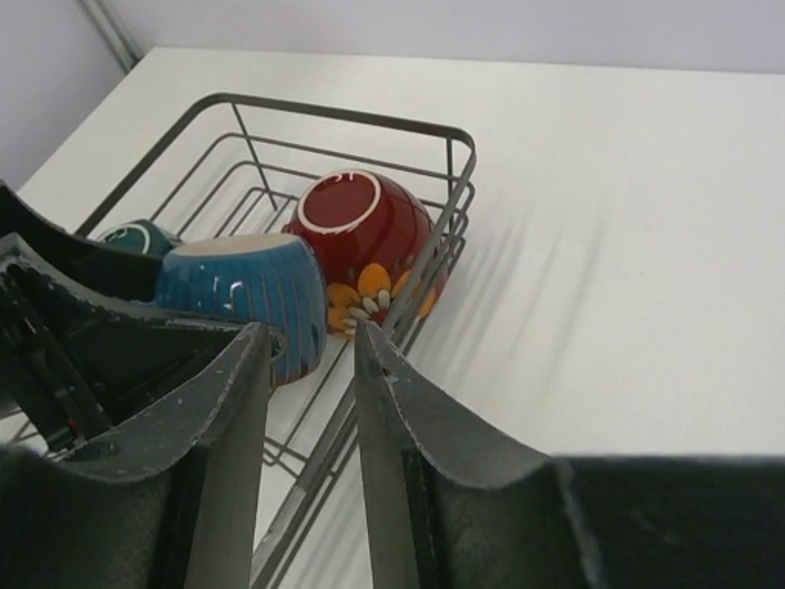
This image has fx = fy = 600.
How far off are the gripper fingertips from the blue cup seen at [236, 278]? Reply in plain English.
The fingertips are 122 mm from the blue cup seen at [236, 278].
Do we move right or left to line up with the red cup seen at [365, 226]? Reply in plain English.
Right, I think.
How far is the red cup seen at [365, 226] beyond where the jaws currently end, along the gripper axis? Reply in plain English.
168 mm in the pointing direction.
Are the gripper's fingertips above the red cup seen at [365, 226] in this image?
No.
